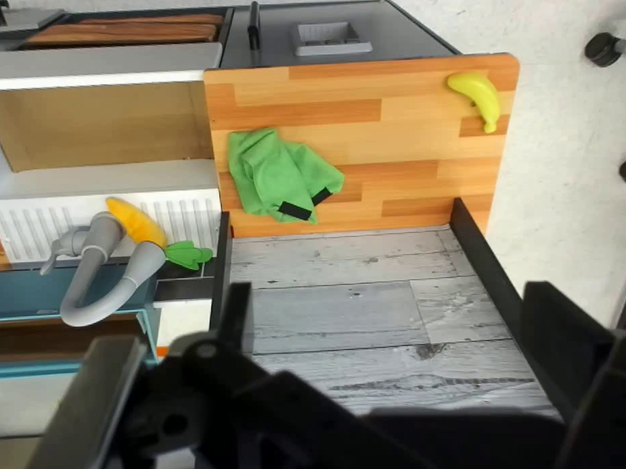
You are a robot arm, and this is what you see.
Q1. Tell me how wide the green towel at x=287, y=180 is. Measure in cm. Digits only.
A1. 14.5

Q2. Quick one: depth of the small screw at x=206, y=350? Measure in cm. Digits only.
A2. 11.2

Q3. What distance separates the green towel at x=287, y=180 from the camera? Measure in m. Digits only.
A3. 0.636

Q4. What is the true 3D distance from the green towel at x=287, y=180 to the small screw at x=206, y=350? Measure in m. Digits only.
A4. 0.535

